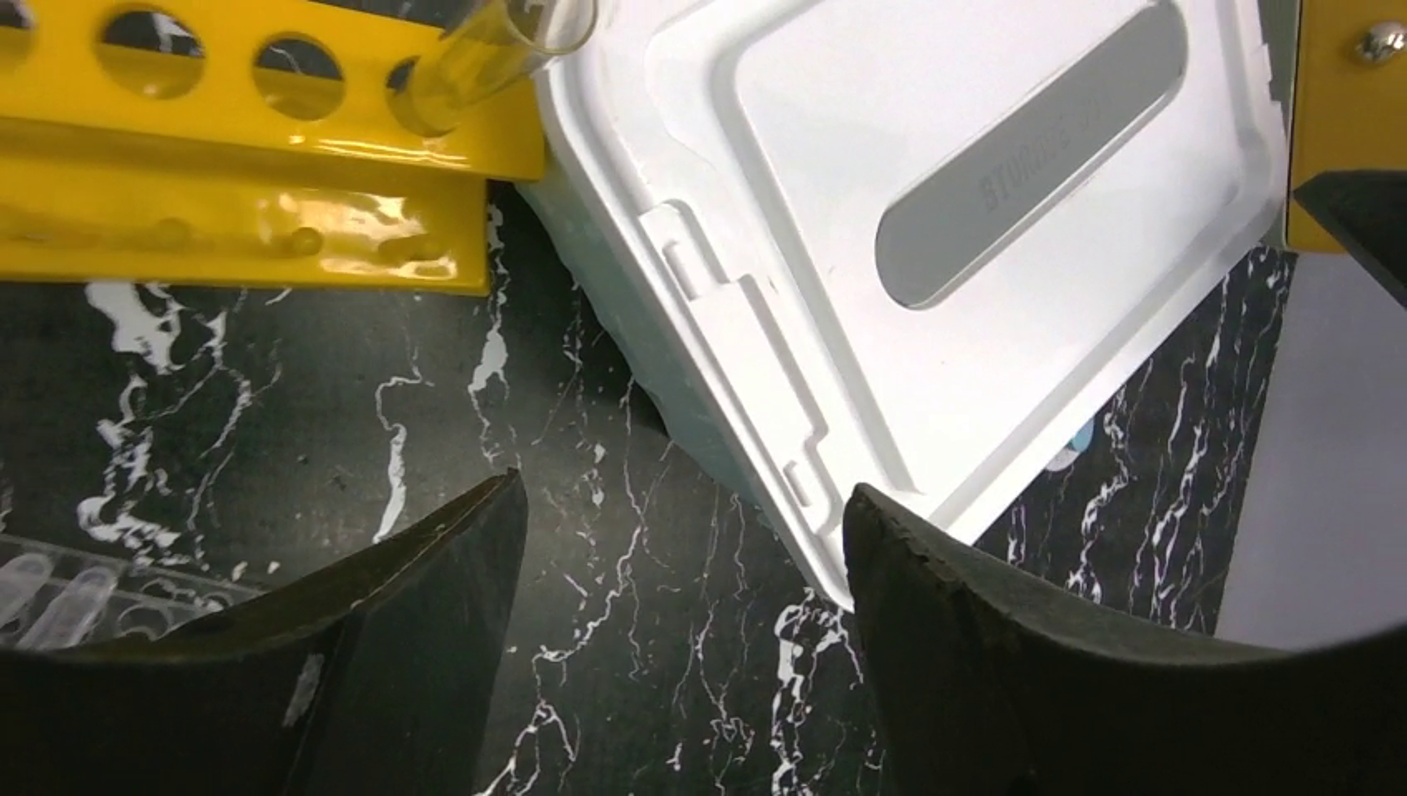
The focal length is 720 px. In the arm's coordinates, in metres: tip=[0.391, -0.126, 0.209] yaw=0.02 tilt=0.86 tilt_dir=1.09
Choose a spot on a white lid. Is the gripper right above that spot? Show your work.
White lid: at (929, 191)
Where the gripper would land: (472, 388)
Error right in the image ≈ 0.100 m
Error up in the image ≈ 0.071 m
Image right, in the arm's axes = (cos(yaw), sin(yaw)) = (cos(0.02), sin(0.02)) = (1.000, 0.020)
Image up, in the arm's axes = (-sin(yaw), cos(yaw)) = (-0.020, 1.000)
Move = error right · image right + error up · image up = 0.100 · (1.000, 0.020) + 0.071 · (-0.020, 1.000) = (0.099, 0.073) m
Goal = tip + move = (0.391, -0.126) + (0.099, 0.073) = (0.490, -0.053) m
Distance to move = √(0.099² + 0.073²) = 0.123 m
Lined up (within 0.02 m)? 0.123 ≥ 0.02, so no
